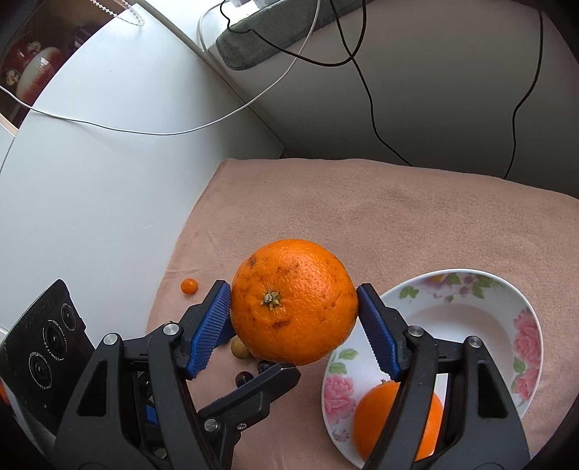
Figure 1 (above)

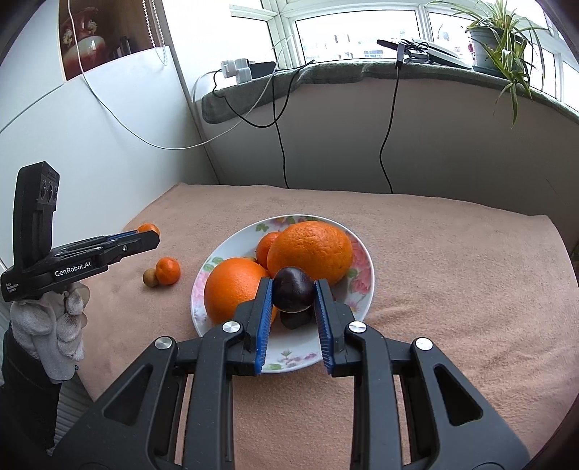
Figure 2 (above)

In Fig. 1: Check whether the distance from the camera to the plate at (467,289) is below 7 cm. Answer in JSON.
{"estimate": false}
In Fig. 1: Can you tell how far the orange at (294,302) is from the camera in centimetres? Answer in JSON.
{"estimate_cm": 9.3}
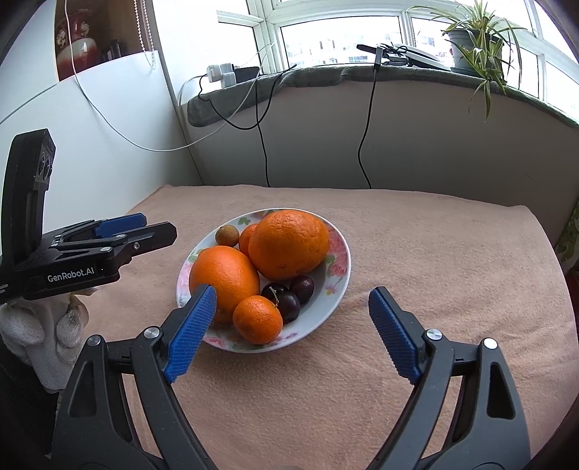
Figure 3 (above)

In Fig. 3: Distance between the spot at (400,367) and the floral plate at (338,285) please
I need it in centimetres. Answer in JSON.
{"estimate_cm": 11.3}
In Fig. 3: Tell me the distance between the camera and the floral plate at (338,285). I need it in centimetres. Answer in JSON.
{"estimate_cm": 18.0}
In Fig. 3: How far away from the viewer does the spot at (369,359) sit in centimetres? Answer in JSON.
{"estimate_cm": 14.6}
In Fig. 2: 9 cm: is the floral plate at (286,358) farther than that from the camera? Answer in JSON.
{"estimate": true}
